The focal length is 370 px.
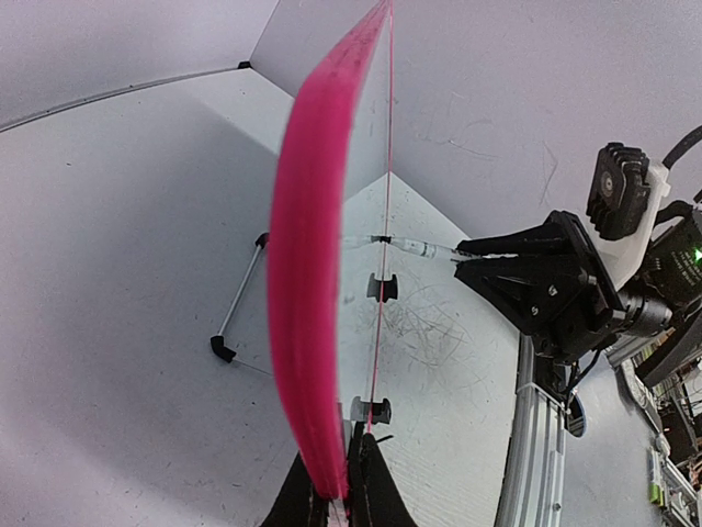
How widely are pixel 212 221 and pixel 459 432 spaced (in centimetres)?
35.7

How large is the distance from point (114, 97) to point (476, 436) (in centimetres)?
64.3

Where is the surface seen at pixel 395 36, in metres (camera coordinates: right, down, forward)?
(0.098, -0.402, 0.600)

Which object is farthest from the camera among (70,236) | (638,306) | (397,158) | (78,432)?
(397,158)

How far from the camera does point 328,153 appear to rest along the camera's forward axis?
1.67 inches

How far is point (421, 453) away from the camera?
13.05 inches

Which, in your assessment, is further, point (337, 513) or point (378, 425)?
point (378, 425)

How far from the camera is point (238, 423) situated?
0.871ft

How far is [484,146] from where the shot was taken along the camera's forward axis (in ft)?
2.062

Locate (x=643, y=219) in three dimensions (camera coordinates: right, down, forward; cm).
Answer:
(17.7, -2.2, 16.9)

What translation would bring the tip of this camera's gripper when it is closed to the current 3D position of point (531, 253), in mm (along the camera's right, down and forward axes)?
(124, -54, 131)

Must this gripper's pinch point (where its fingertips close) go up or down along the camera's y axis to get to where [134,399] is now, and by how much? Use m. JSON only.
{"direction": "down", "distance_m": 0.053}

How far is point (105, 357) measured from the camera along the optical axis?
0.239 metres

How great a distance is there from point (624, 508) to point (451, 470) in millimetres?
439

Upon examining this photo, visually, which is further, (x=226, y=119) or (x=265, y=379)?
(x=226, y=119)

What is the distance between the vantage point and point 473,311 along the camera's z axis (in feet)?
1.748

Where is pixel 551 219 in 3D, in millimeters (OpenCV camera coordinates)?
(157, -28, 250)

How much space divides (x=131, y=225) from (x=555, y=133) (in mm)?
652

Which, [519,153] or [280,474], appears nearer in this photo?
[280,474]

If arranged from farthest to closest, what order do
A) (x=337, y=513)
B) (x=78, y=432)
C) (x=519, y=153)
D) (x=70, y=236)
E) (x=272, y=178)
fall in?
(x=519, y=153) > (x=272, y=178) > (x=70, y=236) > (x=78, y=432) > (x=337, y=513)

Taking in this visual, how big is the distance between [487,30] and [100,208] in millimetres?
632

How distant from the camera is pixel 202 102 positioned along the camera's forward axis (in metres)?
0.519

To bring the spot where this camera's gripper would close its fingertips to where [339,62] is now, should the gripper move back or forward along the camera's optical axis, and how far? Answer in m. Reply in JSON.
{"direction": "back", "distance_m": 0.042}

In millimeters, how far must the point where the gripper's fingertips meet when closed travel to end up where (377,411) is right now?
246

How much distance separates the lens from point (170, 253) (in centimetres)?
33.1

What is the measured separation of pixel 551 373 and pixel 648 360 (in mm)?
608

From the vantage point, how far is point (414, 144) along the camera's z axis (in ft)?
2.251
